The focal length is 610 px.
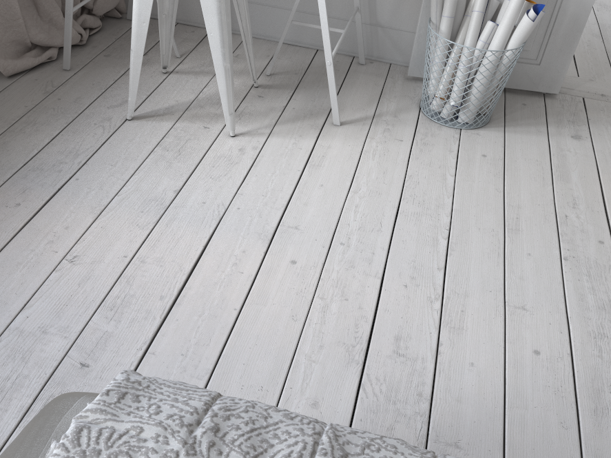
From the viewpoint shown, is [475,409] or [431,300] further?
[431,300]

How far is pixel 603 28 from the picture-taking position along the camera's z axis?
338 cm

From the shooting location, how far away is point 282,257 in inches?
69.9

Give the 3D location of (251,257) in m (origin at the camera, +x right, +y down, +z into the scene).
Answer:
(-0.16, 0.08, 1.77)

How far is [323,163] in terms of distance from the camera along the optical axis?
7.07 ft

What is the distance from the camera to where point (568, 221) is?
2.02 metres

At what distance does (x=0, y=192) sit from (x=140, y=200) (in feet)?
1.39

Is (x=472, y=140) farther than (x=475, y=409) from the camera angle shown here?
Yes

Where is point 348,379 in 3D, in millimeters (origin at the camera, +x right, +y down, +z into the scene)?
(105, 364, 1472)

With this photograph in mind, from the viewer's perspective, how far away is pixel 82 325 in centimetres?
153

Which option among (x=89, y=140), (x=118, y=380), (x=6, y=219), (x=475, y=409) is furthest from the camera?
(x=89, y=140)

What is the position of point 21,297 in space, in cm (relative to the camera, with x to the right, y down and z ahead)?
(-73, 18, 158)

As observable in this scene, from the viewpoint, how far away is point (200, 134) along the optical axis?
2.23 m

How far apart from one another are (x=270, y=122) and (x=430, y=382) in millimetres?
1236

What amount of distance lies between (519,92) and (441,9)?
63cm

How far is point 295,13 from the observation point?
9.14 ft

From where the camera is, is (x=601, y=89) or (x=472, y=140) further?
(x=601, y=89)

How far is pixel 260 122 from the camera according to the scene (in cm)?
233

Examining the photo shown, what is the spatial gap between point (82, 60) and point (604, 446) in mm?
2351

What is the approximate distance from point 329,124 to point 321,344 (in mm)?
1071

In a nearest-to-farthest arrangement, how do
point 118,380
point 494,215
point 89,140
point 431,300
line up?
point 118,380 < point 431,300 < point 494,215 < point 89,140

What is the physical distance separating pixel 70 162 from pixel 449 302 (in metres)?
1.30

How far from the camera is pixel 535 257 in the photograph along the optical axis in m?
1.87
